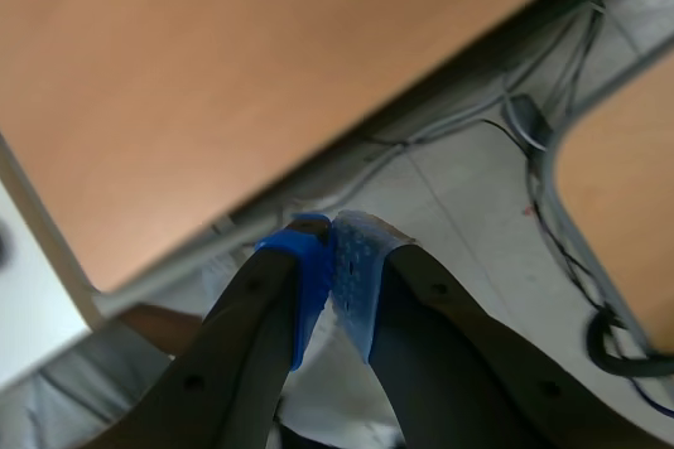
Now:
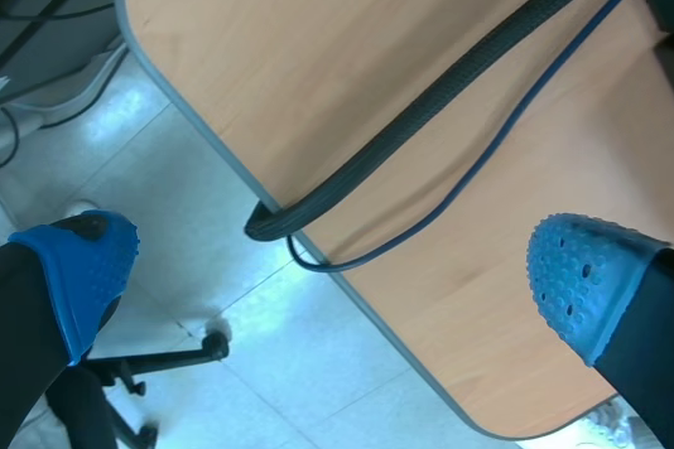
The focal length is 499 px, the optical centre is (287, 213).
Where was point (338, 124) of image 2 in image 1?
out of view
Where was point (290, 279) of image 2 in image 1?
hidden
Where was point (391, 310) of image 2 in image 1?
out of view
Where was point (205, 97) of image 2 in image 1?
[605, 241]
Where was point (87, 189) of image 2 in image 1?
hidden
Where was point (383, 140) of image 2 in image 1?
out of view
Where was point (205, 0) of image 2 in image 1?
[629, 165]
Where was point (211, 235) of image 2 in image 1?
hidden
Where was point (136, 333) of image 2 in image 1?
[324, 422]
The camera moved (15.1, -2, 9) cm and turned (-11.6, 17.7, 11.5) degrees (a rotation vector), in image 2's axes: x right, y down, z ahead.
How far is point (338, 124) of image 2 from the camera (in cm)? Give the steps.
Same point in image 1: out of view, so can't triangulate
Depth by eye ≈ 30.4 cm
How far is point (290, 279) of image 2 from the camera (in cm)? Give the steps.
Same point in image 1: hidden, so can't triangulate
Depth by eye ≈ 116.5 cm
